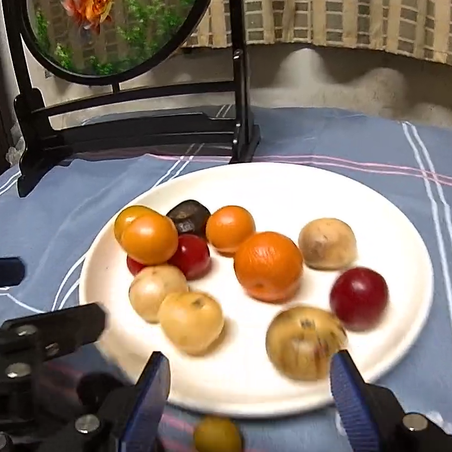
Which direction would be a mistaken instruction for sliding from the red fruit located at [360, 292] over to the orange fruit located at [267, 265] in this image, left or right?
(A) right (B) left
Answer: A
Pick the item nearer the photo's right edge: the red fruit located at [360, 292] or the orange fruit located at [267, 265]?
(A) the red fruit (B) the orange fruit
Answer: A
